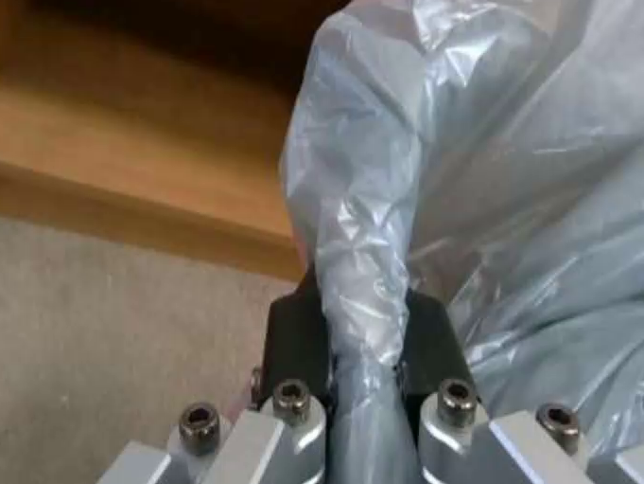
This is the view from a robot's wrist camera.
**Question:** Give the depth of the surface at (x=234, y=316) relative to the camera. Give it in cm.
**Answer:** Around 48.1 cm.

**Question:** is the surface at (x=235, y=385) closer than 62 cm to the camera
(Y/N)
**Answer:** Y.

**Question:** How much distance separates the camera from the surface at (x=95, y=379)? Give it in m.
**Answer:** Around 0.393 m.

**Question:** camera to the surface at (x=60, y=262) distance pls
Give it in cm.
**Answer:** Around 43.4 cm.

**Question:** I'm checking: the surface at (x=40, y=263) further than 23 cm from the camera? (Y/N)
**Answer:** Y.

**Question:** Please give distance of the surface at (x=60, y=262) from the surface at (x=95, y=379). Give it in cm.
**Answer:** Around 10.1 cm.

